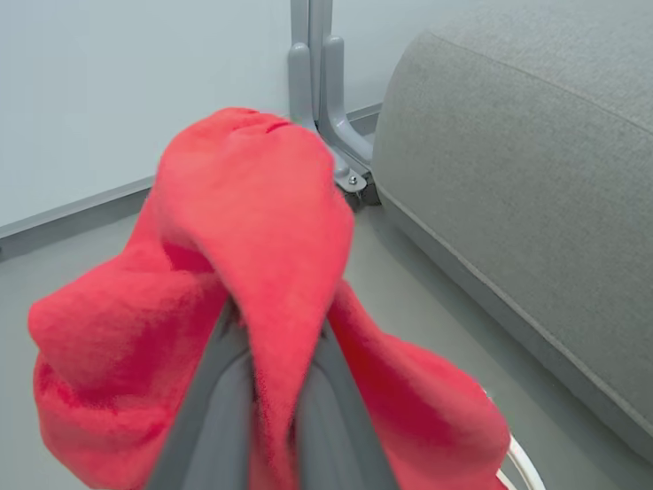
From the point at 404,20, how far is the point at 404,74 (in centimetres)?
34.1

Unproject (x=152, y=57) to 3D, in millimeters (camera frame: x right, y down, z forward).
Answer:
(-249, -274, 596)

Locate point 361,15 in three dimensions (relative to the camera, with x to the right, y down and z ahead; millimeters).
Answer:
(61, -395, 757)

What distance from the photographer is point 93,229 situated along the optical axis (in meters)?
0.720

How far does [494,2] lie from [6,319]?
77.7cm

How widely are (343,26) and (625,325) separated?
608 mm

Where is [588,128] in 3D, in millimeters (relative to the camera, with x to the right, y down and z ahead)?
(218, -97, 392)

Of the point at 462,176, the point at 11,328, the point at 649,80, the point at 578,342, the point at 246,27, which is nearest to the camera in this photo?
the point at 649,80

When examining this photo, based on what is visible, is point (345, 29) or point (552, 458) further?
point (345, 29)

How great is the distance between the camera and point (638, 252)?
1.217 feet

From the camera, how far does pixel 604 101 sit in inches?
15.42

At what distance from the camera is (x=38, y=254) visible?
67.0 centimetres

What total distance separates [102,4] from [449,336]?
633 mm

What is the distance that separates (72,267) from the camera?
65.5 cm

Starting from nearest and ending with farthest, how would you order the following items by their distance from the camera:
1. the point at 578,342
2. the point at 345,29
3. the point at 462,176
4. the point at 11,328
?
the point at 578,342 → the point at 462,176 → the point at 11,328 → the point at 345,29

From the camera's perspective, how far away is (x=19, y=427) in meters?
0.475

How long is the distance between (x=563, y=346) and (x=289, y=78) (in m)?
0.566

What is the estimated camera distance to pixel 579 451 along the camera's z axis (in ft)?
1.676

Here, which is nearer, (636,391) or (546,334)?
(636,391)

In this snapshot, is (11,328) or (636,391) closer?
(636,391)

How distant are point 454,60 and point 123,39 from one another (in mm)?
427

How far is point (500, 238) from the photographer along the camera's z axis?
483 millimetres

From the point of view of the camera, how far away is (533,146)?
0.422m
